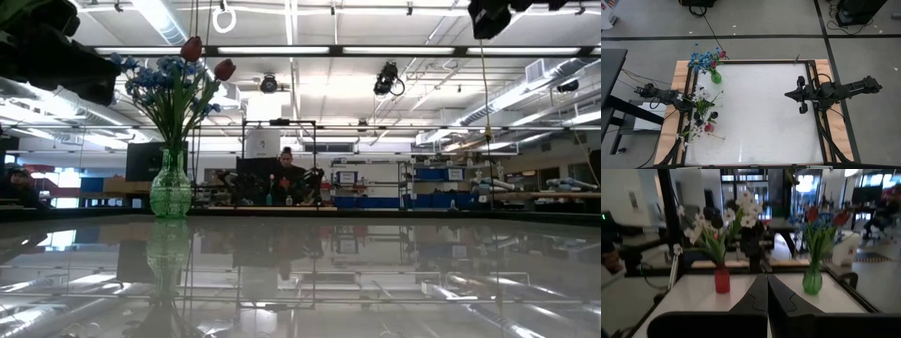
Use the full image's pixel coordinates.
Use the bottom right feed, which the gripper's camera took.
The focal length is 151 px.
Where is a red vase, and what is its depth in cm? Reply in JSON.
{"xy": [722, 279], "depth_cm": 58.1}
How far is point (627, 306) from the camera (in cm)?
55.5
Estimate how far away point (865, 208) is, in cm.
445.9
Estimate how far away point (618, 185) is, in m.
3.83
